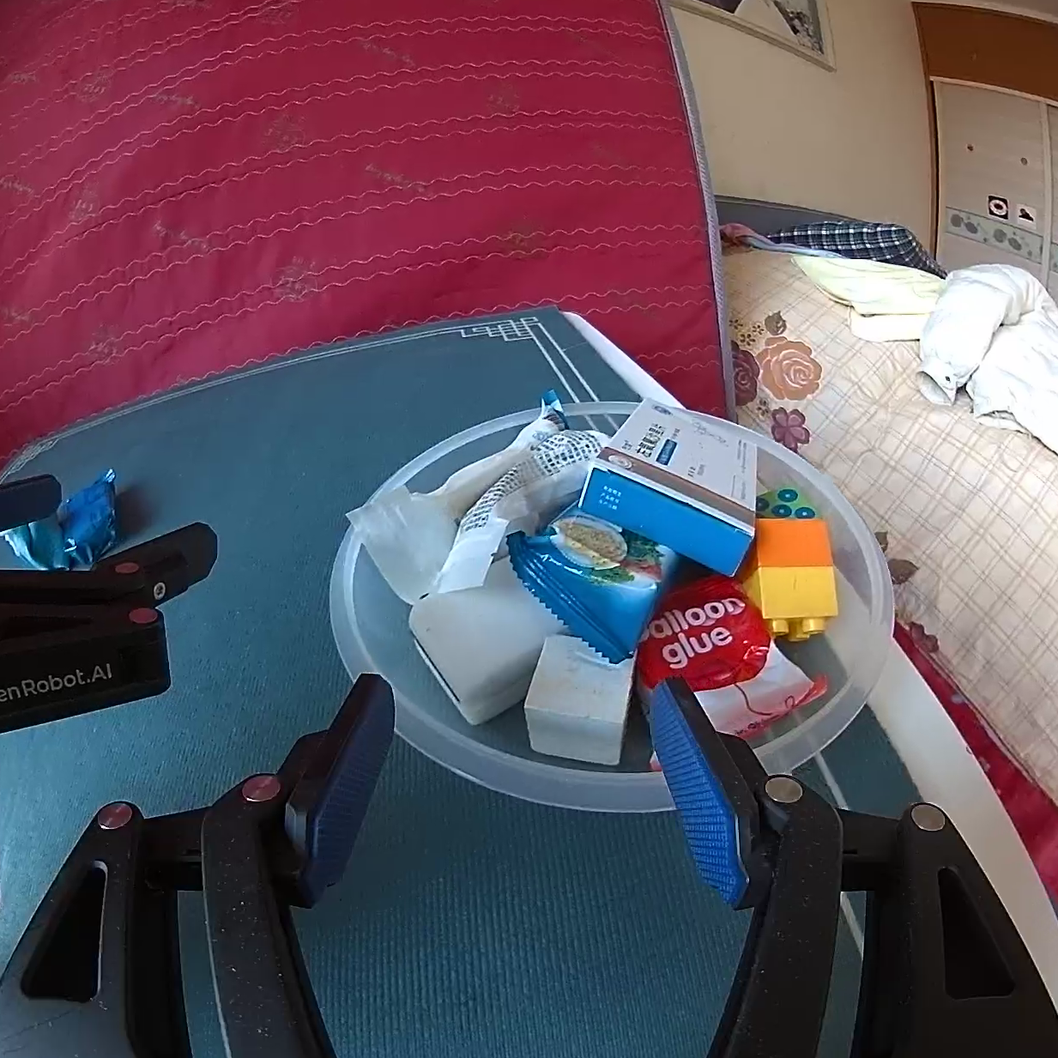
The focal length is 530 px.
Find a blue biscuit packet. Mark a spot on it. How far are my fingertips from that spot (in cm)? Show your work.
Where the fingertips would meet: at (522, 693), depth ~ 12.9 cm
Blue biscuit packet: at (601, 578), depth ~ 17.0 cm
Ahead = object depth - fingertip depth = 17.0 - 12.9 = 4.1 cm
Right of the fingertips ~ 2.6 cm
Down from the fingertips ~ -2.6 cm
Distance = sqrt(ahead**2 + right**2 + down**2) = sqrt(4.1**2 + 2.6**2 + (-2.6)**2) = 5.5 cm
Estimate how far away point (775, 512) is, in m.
0.22
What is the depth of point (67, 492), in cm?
37.1
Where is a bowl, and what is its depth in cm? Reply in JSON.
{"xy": [371, 632], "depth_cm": 18.0}
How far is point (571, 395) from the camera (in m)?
0.38
